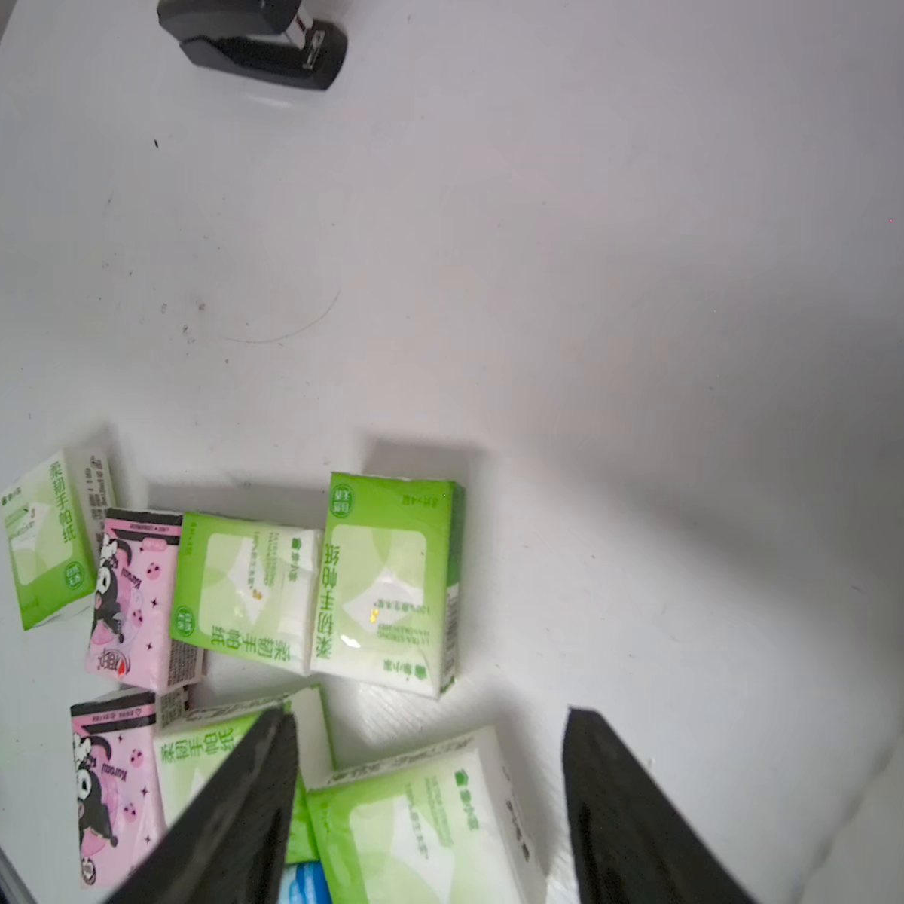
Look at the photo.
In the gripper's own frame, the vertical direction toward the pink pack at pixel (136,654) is down.
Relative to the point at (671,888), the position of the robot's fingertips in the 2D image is higher.
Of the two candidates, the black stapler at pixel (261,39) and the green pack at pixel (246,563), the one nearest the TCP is the green pack.
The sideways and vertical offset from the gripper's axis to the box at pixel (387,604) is 1.1 cm to the left and 4.1 cm down.
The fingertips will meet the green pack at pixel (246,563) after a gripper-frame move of 7.0 cm to the left, 4.4 cm down and 10.3 cm forward.
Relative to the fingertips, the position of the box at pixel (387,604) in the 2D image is higher.
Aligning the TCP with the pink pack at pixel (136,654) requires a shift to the left.
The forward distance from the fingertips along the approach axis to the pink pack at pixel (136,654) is 10.0 cm.
